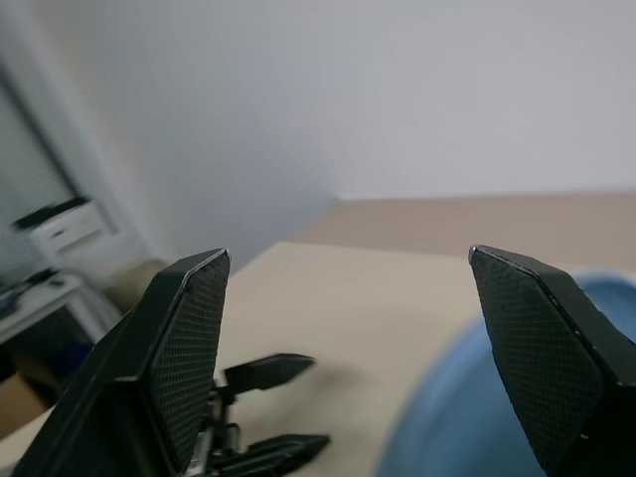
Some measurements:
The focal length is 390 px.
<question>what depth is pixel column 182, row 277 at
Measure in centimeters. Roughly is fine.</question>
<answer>Depth: 7 cm.</answer>
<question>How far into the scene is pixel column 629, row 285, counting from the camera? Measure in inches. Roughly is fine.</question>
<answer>It's 5 in away.</answer>
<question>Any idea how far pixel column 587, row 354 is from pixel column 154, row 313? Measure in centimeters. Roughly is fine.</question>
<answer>The distance is about 7 cm.</answer>
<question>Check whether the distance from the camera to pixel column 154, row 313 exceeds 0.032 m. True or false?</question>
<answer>True.</answer>
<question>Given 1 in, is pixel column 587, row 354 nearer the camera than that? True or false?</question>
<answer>False.</answer>
